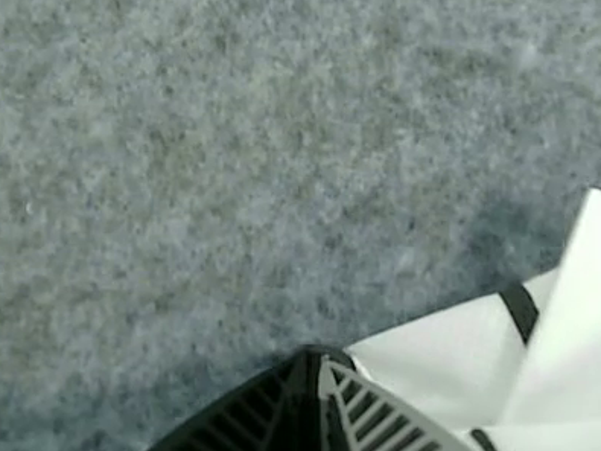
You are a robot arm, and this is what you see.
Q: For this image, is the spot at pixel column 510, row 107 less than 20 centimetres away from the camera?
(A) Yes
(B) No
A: A
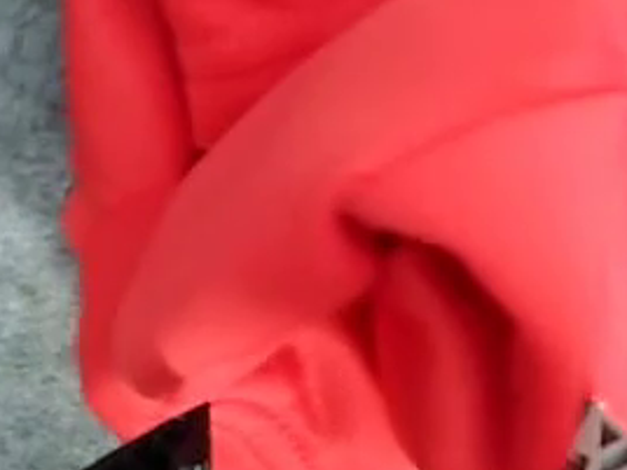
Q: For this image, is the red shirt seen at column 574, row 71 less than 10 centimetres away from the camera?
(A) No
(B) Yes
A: A
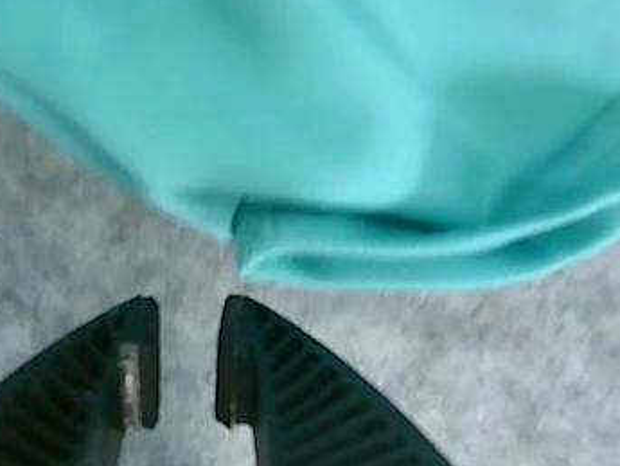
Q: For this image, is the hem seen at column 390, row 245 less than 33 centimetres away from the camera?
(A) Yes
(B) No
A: A
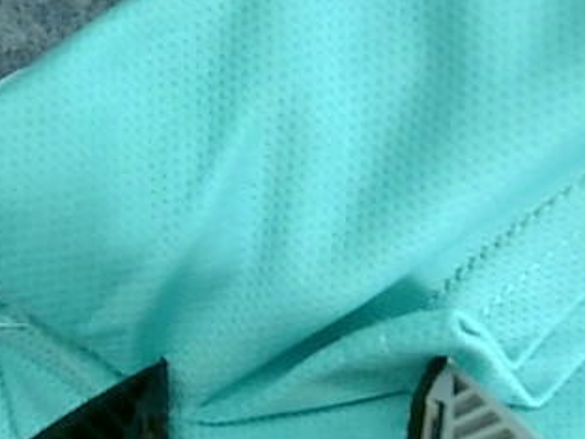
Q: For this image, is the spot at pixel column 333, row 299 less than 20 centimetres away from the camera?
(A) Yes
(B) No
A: A
